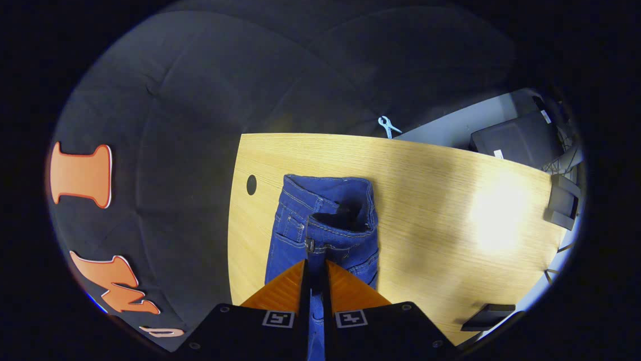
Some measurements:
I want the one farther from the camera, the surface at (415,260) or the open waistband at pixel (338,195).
The open waistband at pixel (338,195).
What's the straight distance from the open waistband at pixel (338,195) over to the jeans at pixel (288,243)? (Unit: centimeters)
I get 14.8cm.
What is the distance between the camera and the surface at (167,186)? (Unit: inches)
It's roughly 14.2in from the lens.
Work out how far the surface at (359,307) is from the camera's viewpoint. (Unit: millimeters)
The camera is 72mm from the surface at (359,307).
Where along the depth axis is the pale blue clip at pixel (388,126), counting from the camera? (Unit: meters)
0.781m.
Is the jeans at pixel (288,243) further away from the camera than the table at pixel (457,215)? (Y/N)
Y
